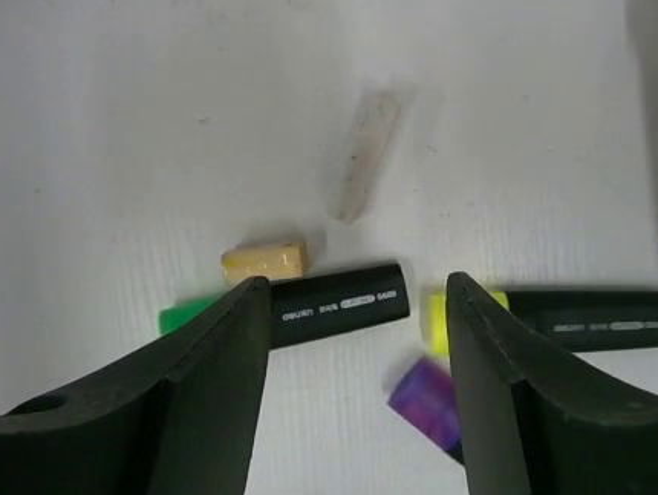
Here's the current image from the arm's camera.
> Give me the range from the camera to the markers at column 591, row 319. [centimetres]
24.5 centimetres.
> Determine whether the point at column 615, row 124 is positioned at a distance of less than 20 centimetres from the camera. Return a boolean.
False
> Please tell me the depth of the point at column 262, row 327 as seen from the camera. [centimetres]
13.9 centimetres.
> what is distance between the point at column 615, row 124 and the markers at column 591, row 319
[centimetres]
8.4 centimetres.
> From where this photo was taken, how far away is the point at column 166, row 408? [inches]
3.1 inches.
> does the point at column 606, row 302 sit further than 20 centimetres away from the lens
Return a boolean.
True
